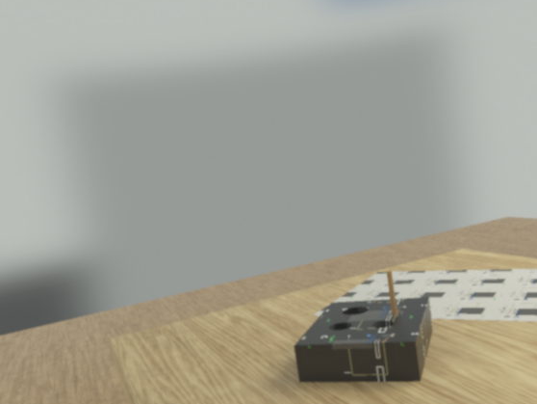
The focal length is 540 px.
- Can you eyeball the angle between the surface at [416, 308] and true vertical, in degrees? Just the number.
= 90
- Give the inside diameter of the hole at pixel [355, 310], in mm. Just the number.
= 26
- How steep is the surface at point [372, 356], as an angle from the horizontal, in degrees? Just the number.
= 90
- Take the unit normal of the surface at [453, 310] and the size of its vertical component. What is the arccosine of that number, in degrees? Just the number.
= 0
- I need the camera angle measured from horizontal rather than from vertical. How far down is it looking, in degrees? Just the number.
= 4
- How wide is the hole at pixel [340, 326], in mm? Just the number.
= 21
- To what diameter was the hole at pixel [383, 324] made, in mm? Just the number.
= 20
